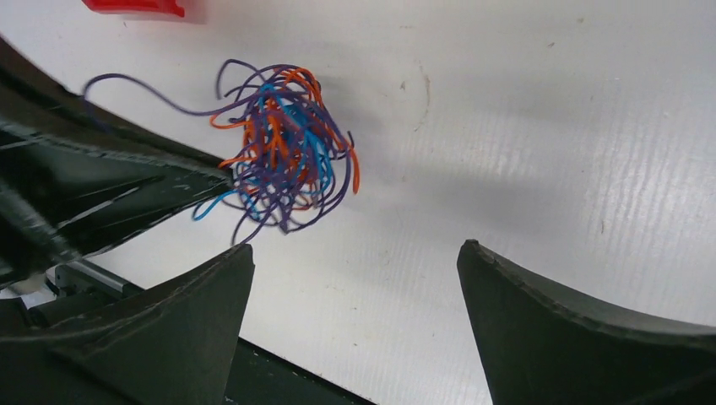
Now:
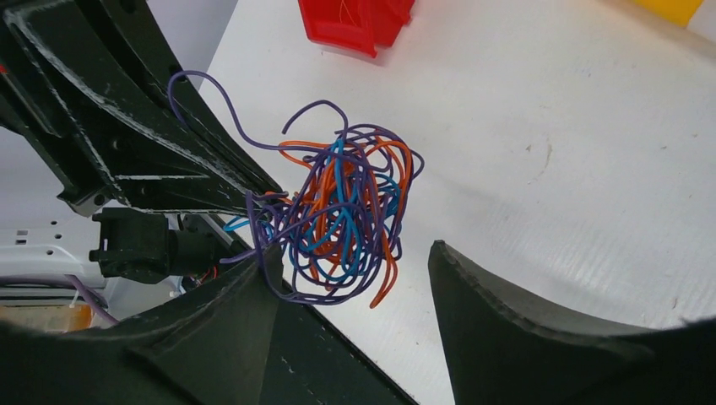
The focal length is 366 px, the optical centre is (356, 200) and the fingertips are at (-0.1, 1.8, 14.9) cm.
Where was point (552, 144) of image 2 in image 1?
[428, 74]
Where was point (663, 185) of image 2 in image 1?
[561, 91]
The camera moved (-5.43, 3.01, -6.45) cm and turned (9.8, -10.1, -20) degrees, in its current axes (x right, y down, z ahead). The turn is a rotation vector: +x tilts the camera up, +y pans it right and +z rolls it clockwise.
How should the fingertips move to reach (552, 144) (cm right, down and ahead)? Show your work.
Match in image 1: (428, 74)
Lens distortion: small
Without the rotation = (428, 74) rotated by (-9.8, 10.1, 20) degrees = (523, 178)
Parallax in y = 178 − 144 = 34 px
Pixels from centre = 178 − 200 = -22 px
Depth = (focal length × move down − pixels from centre × move ahead) ÷ parallax = (366 × 3.01 − (-22) × (-6.45)) ÷ 34 = (1101.66 − 141.9) ÷ 34 = 959.76 ÷ 34 = 28.2 cm
Right of the camera = (x − centre x) × depth ÷ focal length = (552 − 356) × 28.2 ÷ 366 = 15.1 cm
Down from the camera = (y − centre y) × depth ÷ focal length = (144 − 200) × 28.2 ÷ 366 = -4.3 cm
From the fingertips = (right, down, depth) − fingertips = (15.1, -4.3, 28.2) − (-0.1, 1.8, 14.9) = (15.2, -6.1, 13.3) cm
Would the fingertips close on that exact spot? no
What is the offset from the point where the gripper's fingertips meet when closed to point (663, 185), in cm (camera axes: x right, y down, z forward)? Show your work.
Match in image 1: (561, 91)
Lens distortion: small
Without the rotation = (561, 91) rotated by (-9.8, 10.1, 20) degrees = (668, 241)
Parallax in y = 241 − 185 = 56 px
Pixels from centre = 241 − 200 = 41 px
Depth = (focal length × move down − pixels from centre × move ahead) ÷ parallax = (366 × 3.01 − 41 × (-6.45)) ÷ 56 = (1101.66 − (-264.45)) ÷ 56 = 1366.11 ÷ 56 = 24.4 cm
Right of the camera ≈ 20.8 cm
Down from the camera ≈ -0.9 cm
From the fingertips = (right, down, depth) − fingertips = (20.8, -0.9, 24.4) − (-0.1, 1.8, 14.9) = (20.9, -2.7, 9.5) cm
Would the fingertips close on that exact spot? no
